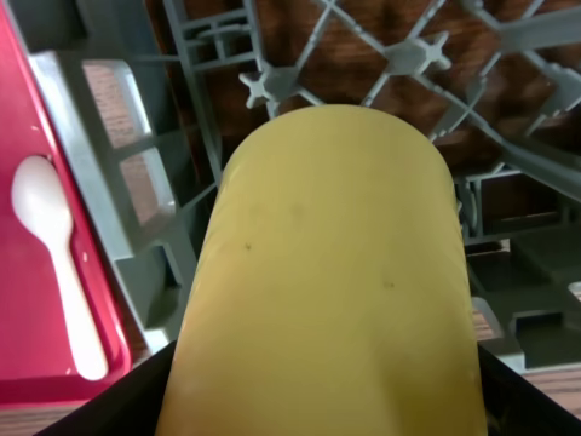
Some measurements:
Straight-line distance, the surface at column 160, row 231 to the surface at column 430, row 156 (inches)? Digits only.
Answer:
4.1
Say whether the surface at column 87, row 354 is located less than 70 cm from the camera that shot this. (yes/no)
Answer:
yes
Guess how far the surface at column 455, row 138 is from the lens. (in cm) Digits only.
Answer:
20.0
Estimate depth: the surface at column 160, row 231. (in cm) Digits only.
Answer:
15.4
